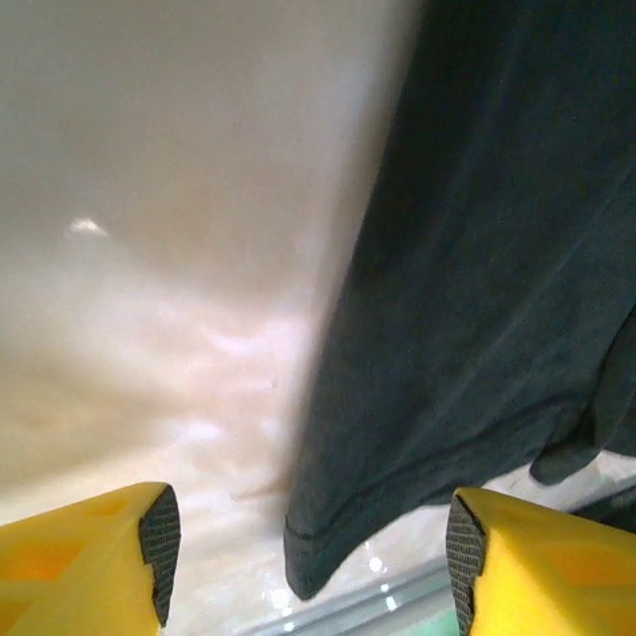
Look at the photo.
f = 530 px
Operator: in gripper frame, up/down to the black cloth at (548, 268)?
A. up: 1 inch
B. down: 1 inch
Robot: A. up: 1 inch
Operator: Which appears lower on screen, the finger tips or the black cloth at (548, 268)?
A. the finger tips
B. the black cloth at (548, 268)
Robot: A. the finger tips
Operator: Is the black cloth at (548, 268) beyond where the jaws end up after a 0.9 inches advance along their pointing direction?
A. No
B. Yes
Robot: B. Yes
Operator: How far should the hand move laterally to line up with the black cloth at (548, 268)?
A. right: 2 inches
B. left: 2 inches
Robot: A. right: 2 inches
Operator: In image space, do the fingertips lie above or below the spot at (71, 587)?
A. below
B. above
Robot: B. above
